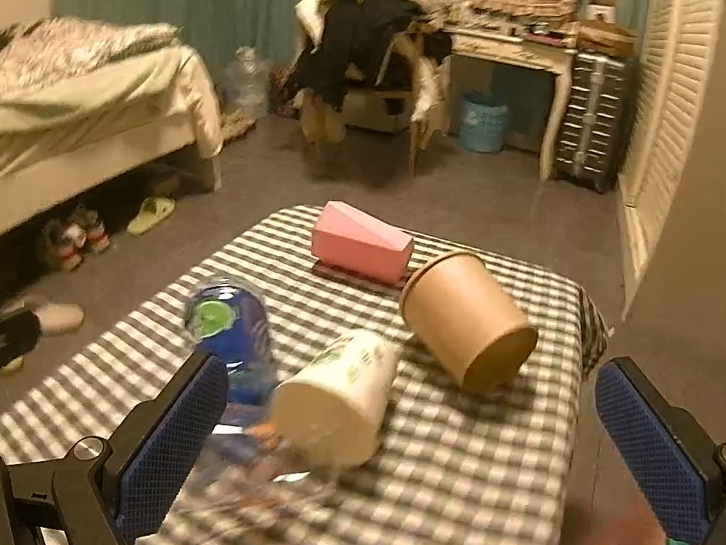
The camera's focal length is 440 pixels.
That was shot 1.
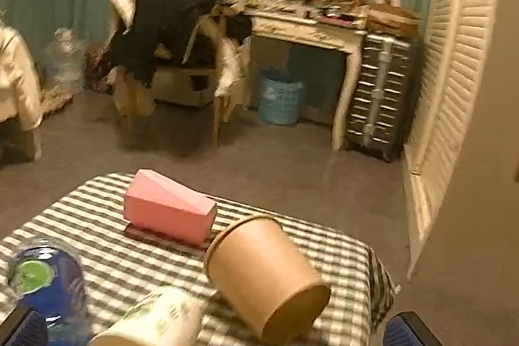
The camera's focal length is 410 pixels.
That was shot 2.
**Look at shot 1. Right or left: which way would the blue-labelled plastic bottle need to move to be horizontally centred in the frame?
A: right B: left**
A: right

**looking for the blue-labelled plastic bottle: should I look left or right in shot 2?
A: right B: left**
B: left

